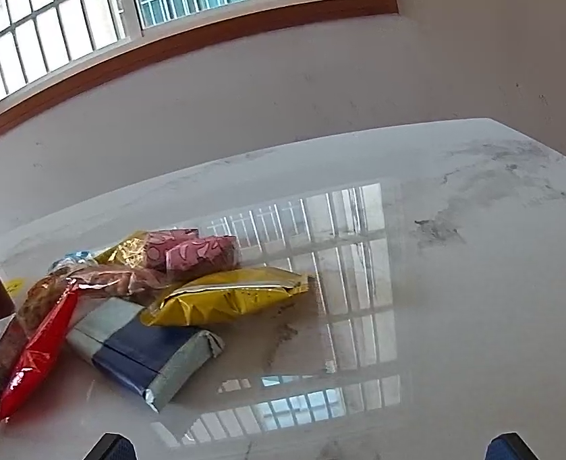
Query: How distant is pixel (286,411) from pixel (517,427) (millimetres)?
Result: About 105 millimetres apart.
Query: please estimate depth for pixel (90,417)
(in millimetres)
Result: Depth: 200 millimetres.
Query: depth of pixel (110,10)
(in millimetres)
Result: Around 1224 millimetres.
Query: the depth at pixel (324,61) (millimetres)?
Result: It's 1139 millimetres away.
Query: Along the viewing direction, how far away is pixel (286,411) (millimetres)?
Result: Approximately 178 millimetres.
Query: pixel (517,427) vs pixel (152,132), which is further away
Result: Pixel (152,132) is the more distant one.
